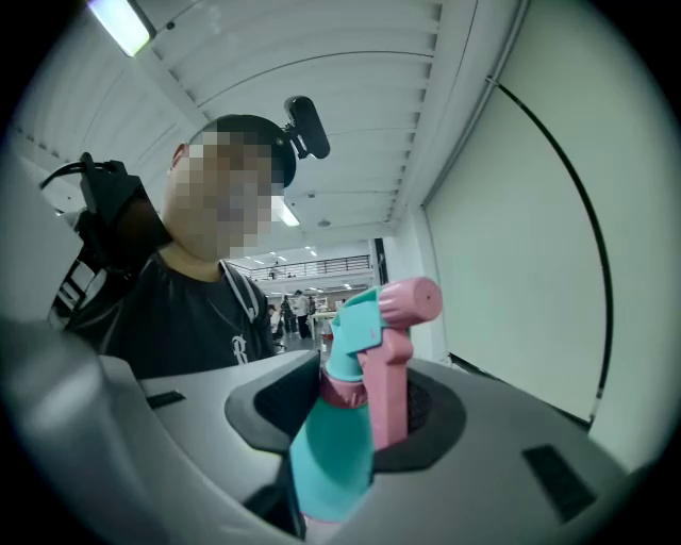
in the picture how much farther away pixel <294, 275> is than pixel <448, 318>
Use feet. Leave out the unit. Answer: 12.6
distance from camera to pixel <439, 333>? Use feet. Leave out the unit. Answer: 6.2
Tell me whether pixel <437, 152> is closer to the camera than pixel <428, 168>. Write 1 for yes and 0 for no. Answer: 1
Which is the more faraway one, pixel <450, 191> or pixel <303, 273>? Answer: pixel <303, 273>
